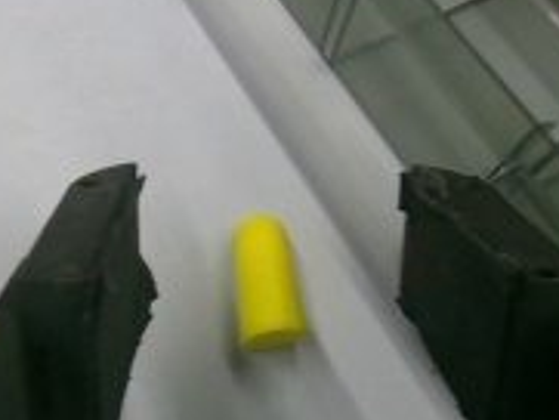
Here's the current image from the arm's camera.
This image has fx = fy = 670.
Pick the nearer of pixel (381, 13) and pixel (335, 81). pixel (381, 13)
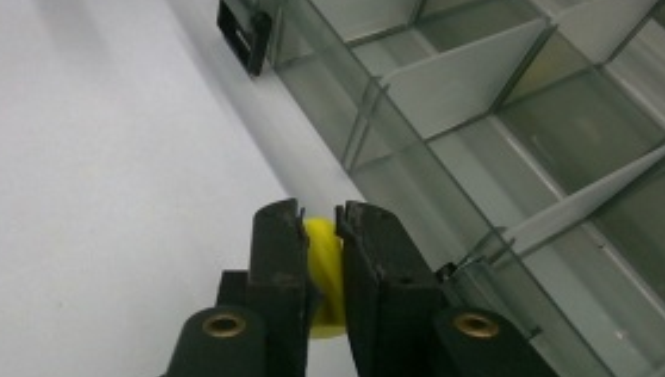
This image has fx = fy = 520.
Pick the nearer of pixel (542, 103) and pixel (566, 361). pixel (566, 361)
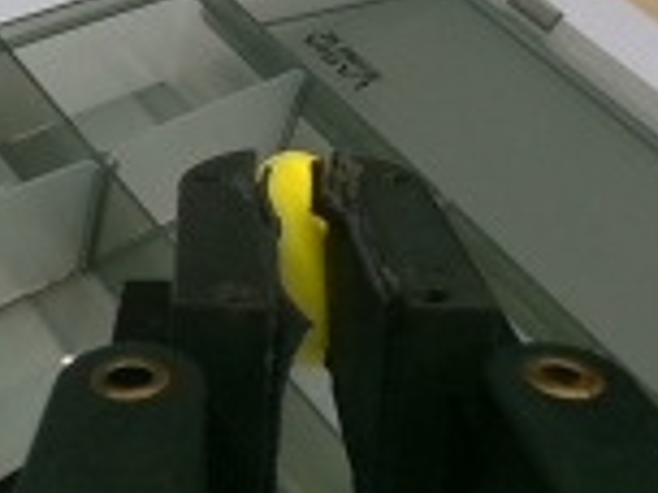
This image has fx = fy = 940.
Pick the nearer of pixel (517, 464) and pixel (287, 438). pixel (517, 464)
